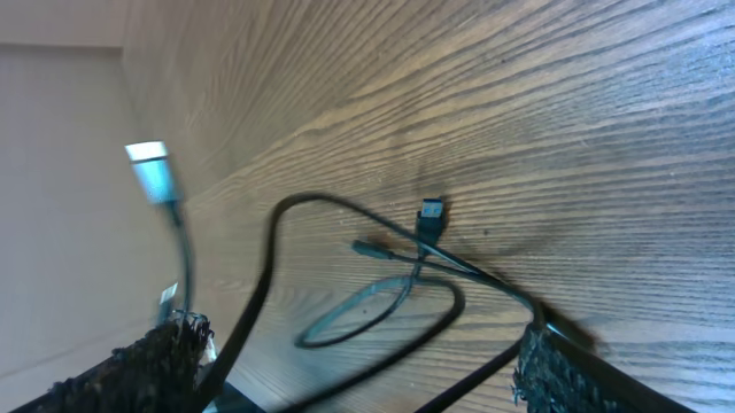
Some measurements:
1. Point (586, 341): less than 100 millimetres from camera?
Nope.
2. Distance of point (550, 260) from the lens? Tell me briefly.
Point (550, 260) sits 196 millimetres from the camera.
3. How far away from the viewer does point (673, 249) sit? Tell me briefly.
From the lens, point (673, 249) is about 154 millimetres away.
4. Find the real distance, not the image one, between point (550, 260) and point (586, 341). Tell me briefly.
The distance from point (550, 260) to point (586, 341) is 45 millimetres.
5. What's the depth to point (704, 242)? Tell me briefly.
In this image, the depth of point (704, 242) is roughly 146 millimetres.
